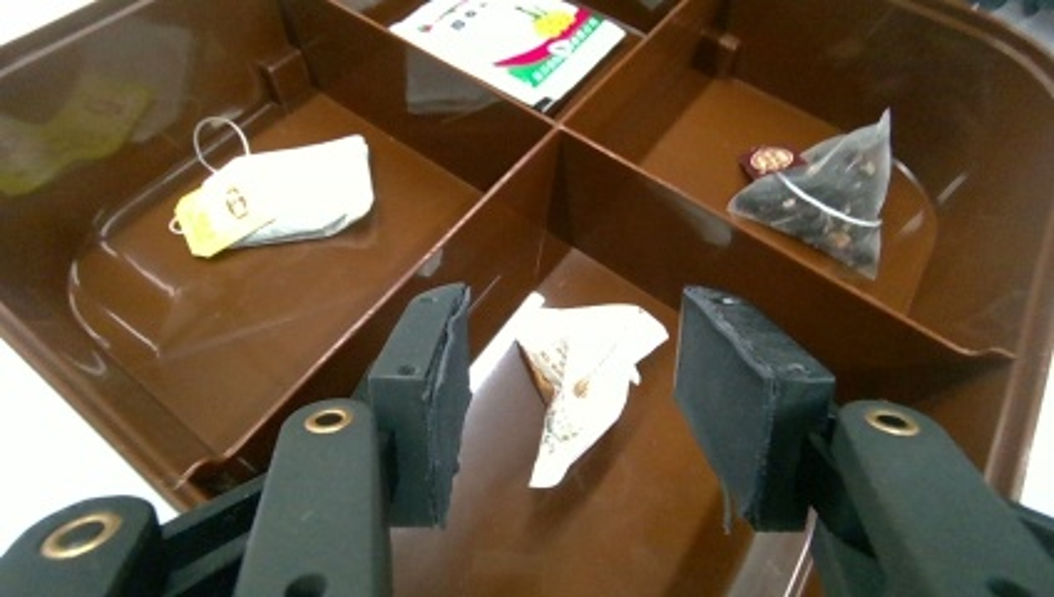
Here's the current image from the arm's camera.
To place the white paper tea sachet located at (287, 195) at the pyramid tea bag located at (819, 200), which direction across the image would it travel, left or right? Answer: Right
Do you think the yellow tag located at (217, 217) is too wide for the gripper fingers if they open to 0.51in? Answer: Yes
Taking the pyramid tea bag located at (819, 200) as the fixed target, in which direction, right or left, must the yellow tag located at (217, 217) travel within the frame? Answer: Right
